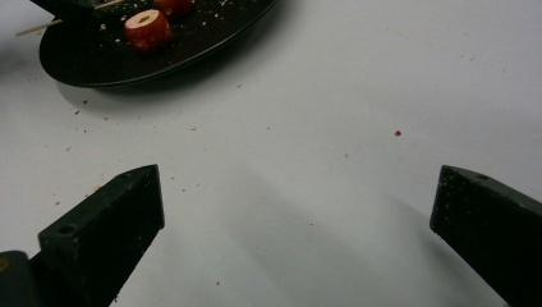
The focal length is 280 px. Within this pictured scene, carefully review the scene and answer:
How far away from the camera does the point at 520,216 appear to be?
0.198 feet

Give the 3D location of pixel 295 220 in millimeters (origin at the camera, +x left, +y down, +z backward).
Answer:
(-11, 29, -117)

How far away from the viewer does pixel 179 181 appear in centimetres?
14.3

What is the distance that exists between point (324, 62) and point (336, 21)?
4.3 centimetres

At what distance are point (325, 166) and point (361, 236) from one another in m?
0.04

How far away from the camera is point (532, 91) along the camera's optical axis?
4.98 inches

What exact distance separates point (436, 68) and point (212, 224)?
140mm

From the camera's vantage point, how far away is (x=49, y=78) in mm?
232

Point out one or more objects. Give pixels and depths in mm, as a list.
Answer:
- plate [96, 63]: 200 mm

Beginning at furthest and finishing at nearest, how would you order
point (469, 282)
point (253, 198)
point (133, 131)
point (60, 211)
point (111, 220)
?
point (133, 131), point (60, 211), point (253, 198), point (469, 282), point (111, 220)

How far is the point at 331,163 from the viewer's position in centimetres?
12.9

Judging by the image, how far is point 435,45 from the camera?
0.514 ft

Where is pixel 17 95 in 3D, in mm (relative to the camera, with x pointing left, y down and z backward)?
(208, -48, -227)

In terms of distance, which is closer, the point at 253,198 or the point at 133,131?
the point at 253,198

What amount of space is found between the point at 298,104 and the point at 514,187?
3.95 inches

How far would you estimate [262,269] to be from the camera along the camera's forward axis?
0.359ft

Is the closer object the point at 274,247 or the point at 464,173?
the point at 464,173

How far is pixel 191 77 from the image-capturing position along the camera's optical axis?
7.49 inches
